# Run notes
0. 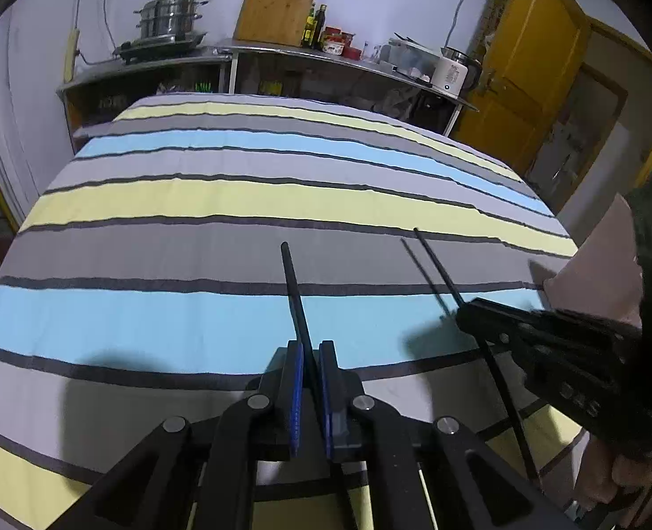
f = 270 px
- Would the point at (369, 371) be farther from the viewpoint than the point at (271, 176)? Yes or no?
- no
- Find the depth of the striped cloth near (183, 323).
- 0.118 m
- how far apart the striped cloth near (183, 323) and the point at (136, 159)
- 0.177 m
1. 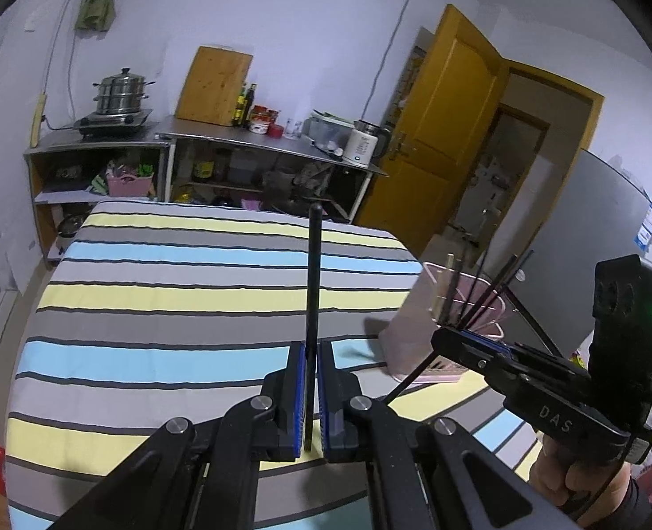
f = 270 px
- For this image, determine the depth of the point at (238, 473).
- 0.049 m
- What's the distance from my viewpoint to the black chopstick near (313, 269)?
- 0.098 m
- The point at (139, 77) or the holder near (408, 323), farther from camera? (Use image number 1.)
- the point at (139, 77)
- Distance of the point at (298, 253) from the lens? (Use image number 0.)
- 0.165 m
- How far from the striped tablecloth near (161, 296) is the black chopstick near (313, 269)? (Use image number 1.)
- 0.309 m
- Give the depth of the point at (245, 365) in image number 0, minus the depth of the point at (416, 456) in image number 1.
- 0.053 m
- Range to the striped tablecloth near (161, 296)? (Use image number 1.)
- 0.316 m
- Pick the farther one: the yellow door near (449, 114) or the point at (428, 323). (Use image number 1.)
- the yellow door near (449, 114)
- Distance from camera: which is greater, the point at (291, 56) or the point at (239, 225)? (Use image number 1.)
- the point at (291, 56)
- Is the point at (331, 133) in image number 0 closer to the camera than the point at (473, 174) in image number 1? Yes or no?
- yes
